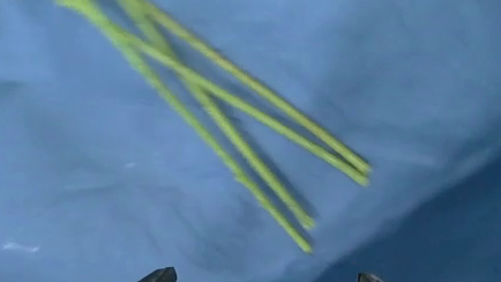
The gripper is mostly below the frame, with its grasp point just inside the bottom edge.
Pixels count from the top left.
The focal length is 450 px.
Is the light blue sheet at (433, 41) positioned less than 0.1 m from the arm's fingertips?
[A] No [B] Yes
A
